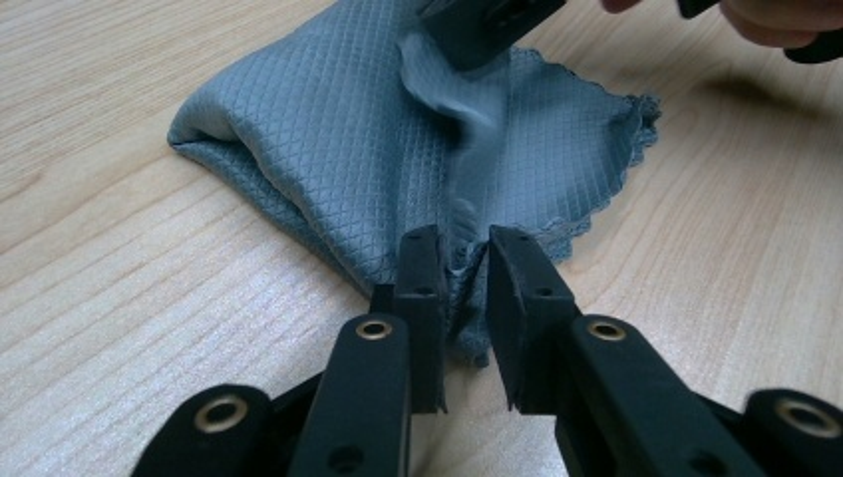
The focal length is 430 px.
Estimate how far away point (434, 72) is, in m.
0.131
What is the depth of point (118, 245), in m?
0.112
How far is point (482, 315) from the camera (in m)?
0.098
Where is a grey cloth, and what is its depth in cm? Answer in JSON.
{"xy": [372, 144], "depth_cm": 10.3}
